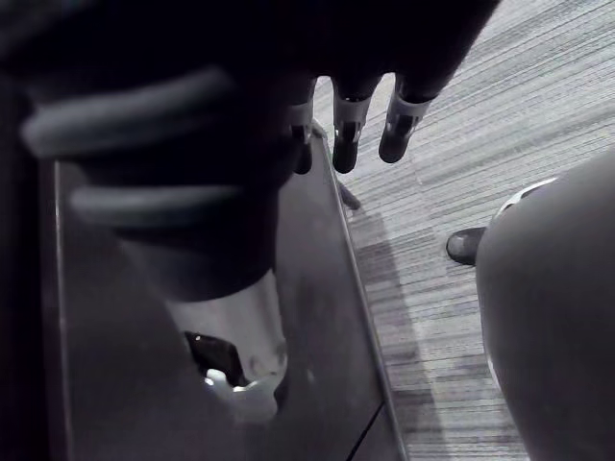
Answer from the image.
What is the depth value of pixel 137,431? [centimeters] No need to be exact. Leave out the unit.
10
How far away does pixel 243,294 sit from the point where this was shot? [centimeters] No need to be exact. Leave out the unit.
6
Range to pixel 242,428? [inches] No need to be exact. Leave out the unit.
6
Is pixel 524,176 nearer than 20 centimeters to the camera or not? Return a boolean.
false
